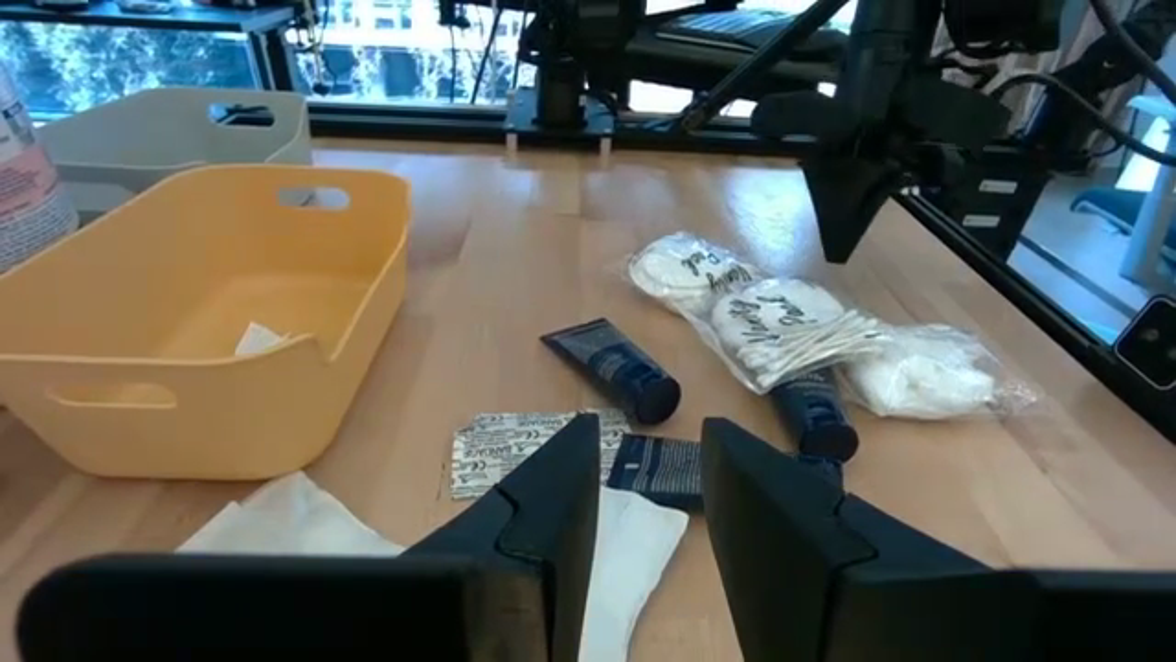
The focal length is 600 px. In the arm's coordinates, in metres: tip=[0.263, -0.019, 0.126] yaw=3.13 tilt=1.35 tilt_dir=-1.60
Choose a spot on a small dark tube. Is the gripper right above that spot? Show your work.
Small dark tube: at (594, 346)
Going straight down, the gripper lands: below the image
Offset right in the image ≈ -0.002 m
Offset up in the image ≈ 0.205 m
Image right, in the arm's axes = (cos(yaw), sin(yaw)) = (cos(3.13), sin(3.13)) = (-1.000, 0.012)
Image up, in the arm's axes = (-sin(yaw), cos(yaw)) = (-0.012, -1.000)
Move = offset right * image right + offset up * image up = -0.002 * (-1.000, 0.012) + 0.205 * (-0.012, -1.000) = (0.000, -0.205) m
Target = tip + move = (0.263, -0.019) + (0.000, -0.205) = (0.263, -0.224) m
Length of the move = sqrt(0.000^2 + (-0.205)^2) = 0.205 m
Lined up (within 0.02 m)? 0.205 >= 0.02, so no
